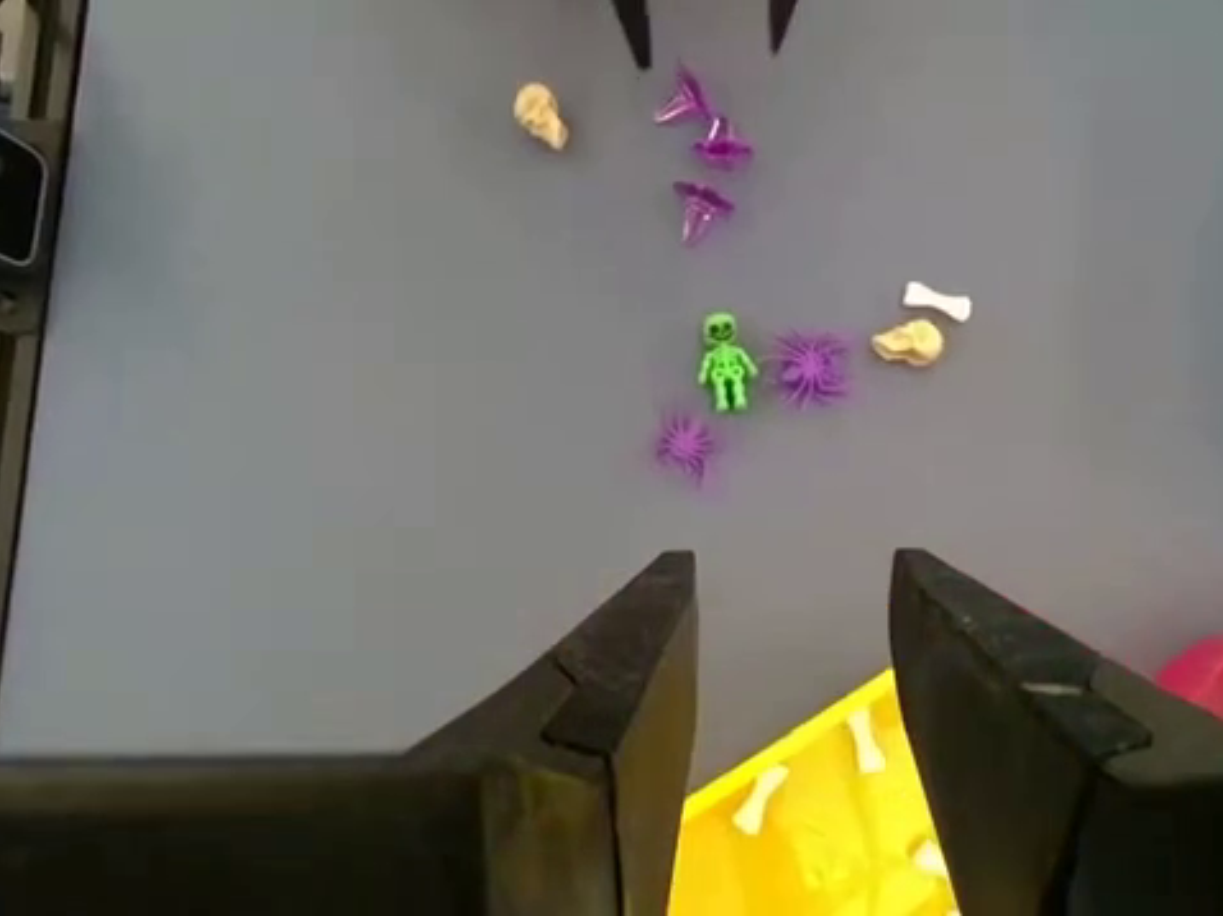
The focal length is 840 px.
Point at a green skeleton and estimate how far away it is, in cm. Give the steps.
Position in the image: (730, 369)
Endpoints: (729, 313), (729, 410)
Size in the image = 410 − 313 = 97 px
Physical size ≈ 3.4 cm
Distance from the camera = focal length × physical size ÷ size in the image = 840 × 3.4 ÷ 97 = 29.4 cm
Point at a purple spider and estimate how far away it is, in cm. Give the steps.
Position in the image: (809, 354)
Endpoints: (773, 369), (845, 369)
Size in the image = 845 − 773 = 72 px
Physical size ≈ 2.6 cm
Distance from the camera = focal length × physical size ÷ size in the image = 840 × 2.6 ÷ 72 = 30.3 cm
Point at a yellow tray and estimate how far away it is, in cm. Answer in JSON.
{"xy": [837, 855], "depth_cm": 28.0}
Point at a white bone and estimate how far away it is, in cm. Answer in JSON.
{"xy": [922, 298], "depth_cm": 30.9}
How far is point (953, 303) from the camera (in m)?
0.309
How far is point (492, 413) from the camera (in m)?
0.297
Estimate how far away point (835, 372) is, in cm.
30.5
